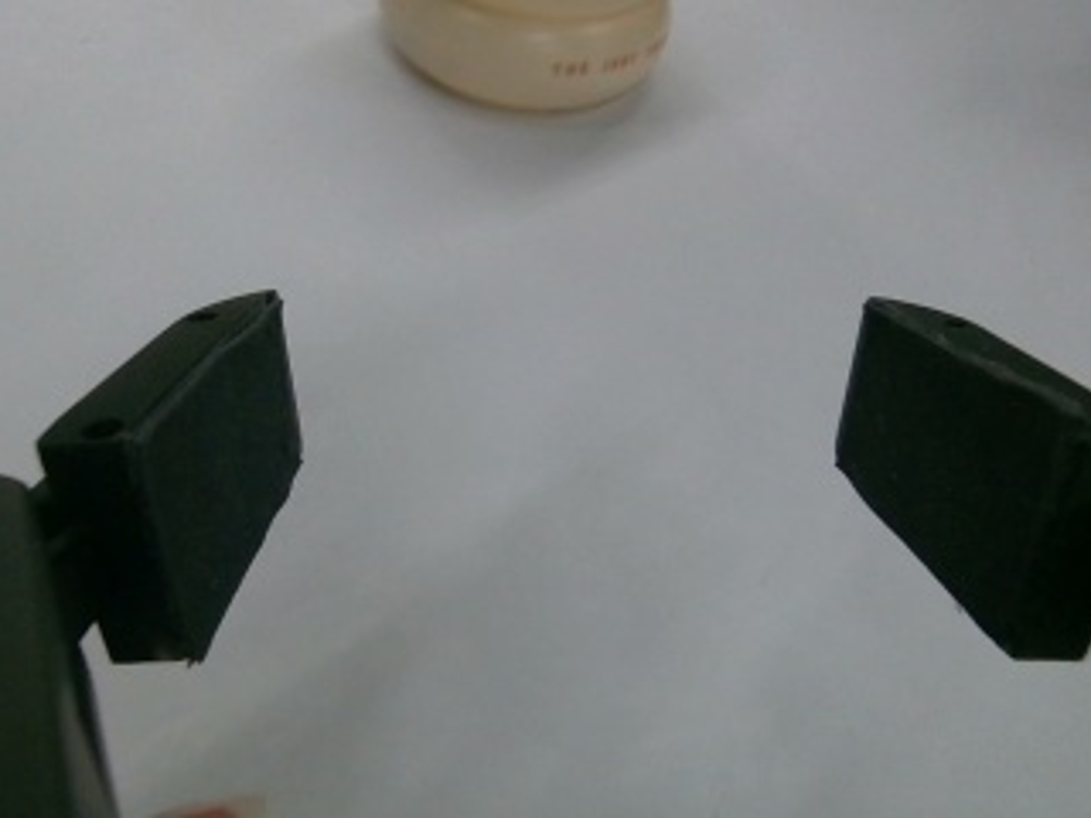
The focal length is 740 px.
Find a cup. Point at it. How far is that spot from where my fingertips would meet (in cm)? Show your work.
Where the fingertips would meet: at (561, 377), depth ≈ 10.8 cm
Cup: at (526, 49), depth ≈ 22.6 cm
Ahead = object depth - fingertip depth = 22.6 - 10.8 = 11.8 cm
Right of the fingertips ≈ -0.5 cm
Down from the fingertips ≈ -10.6 cm
Total distance = sqrt(ahead^2 + right^2 + down^2) = sqrt(11.8^2 + (-0.5)^2 + (-10.6)^2) = 15.9 cm
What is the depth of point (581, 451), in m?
0.176
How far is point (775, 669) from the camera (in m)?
0.151
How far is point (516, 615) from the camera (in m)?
0.150
